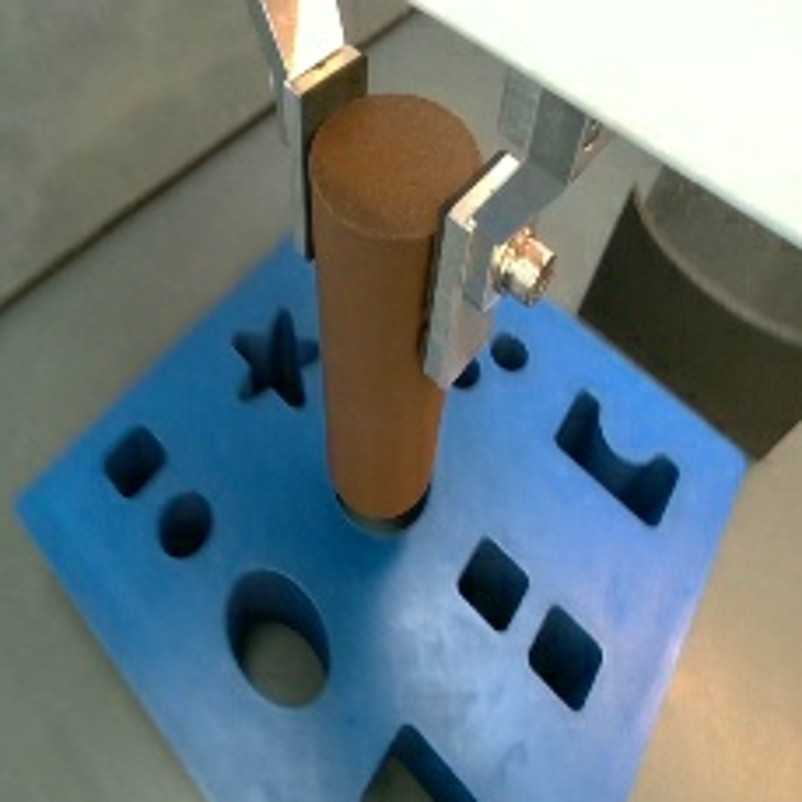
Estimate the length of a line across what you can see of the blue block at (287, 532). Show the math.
True size ≈ 25.1 cm
Edge pixels: (65, 452), (671, 671)
Apparent size = √((671 − 65)² + (671 − 452)²) = 644 px
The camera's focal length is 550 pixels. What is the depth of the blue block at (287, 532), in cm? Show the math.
Depth = focal length × true size ÷ apparent size = 550 × 25.1 ÷ 644 = 21.4 cm
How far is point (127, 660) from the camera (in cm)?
19.7
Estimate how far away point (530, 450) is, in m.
0.244
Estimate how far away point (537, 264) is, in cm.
11.6
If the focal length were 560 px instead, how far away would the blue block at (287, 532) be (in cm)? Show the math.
Depth = focal length × true size ÷ apparent size = 560 × 25.1 ÷ 644 = 21.8 cm
